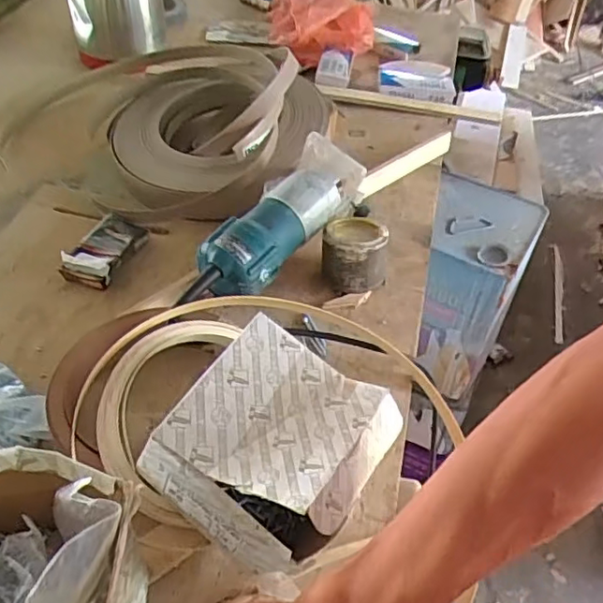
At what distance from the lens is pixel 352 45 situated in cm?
105.1

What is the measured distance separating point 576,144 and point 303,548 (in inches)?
98.72

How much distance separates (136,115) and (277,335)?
492 mm

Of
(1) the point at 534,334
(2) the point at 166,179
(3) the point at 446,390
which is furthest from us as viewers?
(1) the point at 534,334

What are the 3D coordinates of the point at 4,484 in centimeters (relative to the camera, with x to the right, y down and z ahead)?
(-18.9, 11.6, 38.4)

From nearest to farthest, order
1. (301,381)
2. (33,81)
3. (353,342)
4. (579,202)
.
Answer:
(301,381) → (353,342) → (33,81) → (579,202)

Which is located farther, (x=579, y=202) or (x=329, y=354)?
(x=579, y=202)

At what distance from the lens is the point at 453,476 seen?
0.33 m

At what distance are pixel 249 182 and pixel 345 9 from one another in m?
0.58

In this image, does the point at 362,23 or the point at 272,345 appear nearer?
the point at 272,345

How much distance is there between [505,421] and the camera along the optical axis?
33.5 cm

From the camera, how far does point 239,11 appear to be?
49.29 inches

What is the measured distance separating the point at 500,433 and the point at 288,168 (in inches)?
20.28

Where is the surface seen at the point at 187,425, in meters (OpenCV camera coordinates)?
(-0.073, 0.080, 0.390)

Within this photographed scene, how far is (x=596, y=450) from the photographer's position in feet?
1.03

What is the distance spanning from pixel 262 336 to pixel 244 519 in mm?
127

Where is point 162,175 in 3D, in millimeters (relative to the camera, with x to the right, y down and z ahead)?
(-175, -158, 761)

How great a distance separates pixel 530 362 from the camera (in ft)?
5.70

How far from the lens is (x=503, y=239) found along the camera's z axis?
39.98 inches

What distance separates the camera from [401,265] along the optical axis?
73.4 cm

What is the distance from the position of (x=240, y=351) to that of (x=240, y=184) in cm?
35.7

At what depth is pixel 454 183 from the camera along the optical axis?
1.12 metres
